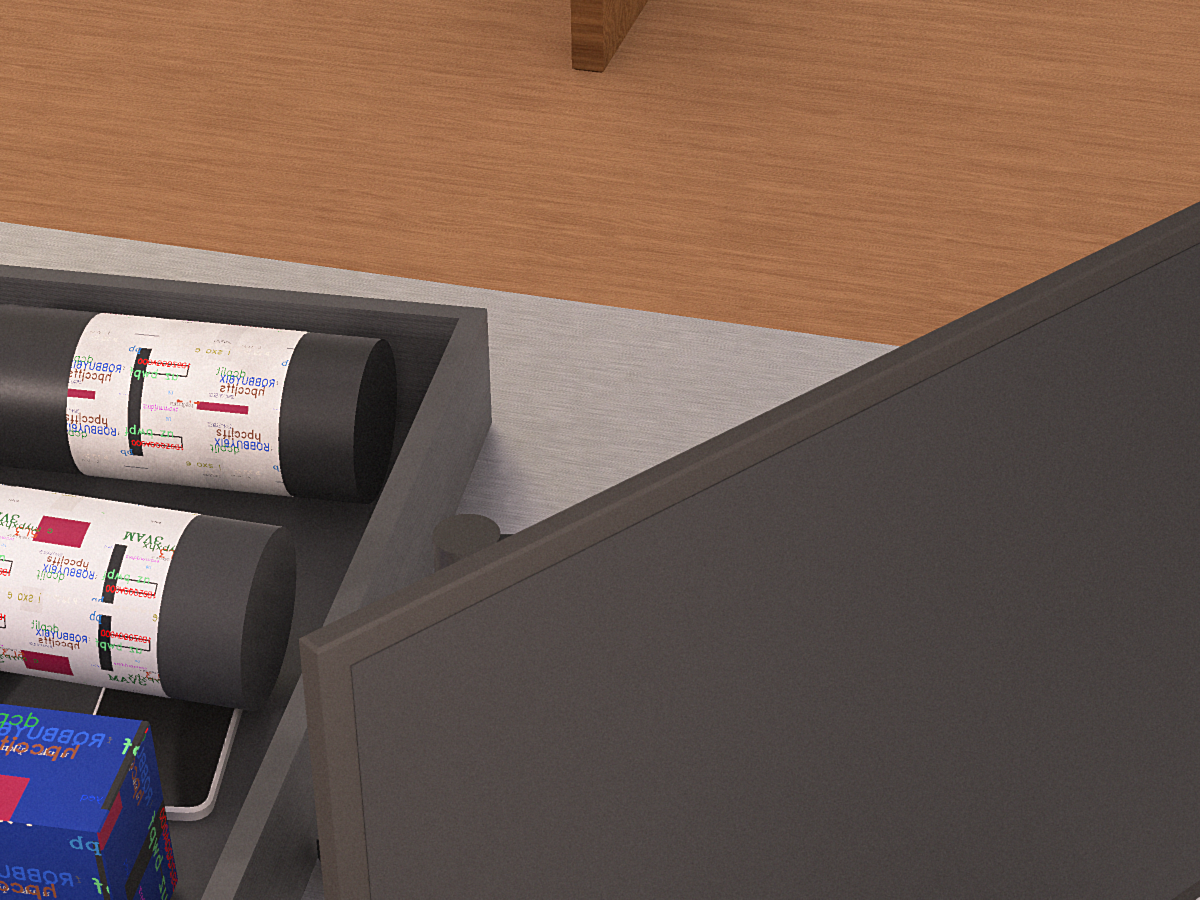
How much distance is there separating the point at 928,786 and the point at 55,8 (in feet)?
10.207

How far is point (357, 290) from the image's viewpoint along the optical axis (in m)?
1.567

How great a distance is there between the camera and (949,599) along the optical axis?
0.791m

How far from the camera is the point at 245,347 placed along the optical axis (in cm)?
134.5

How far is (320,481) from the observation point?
4.398ft

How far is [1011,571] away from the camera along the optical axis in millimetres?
807

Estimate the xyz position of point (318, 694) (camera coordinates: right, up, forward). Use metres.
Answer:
(-0.069, -0.060, 0.629)

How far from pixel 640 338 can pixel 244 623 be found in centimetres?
41.6

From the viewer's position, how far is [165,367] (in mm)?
1342

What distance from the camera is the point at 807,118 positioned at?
11.186 ft

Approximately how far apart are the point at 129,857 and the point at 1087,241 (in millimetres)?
2251

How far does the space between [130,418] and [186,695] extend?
0.198 meters

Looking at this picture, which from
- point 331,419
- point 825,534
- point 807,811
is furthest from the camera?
point 331,419

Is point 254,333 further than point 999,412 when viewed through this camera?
Yes

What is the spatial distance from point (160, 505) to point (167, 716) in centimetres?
18.5

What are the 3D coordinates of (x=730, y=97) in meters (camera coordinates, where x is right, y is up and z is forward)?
(0.175, 0.473, 3.462)

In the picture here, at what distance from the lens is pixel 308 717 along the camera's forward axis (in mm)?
639

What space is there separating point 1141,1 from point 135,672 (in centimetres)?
279.2

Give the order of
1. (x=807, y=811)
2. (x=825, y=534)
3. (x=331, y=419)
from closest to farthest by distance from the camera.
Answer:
(x=825, y=534)
(x=807, y=811)
(x=331, y=419)

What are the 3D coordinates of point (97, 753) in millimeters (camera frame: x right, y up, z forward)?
(-208, -125, 1066)

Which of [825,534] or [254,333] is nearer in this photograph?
[825,534]

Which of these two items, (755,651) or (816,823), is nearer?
(755,651)

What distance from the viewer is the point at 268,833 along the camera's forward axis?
107.6 centimetres
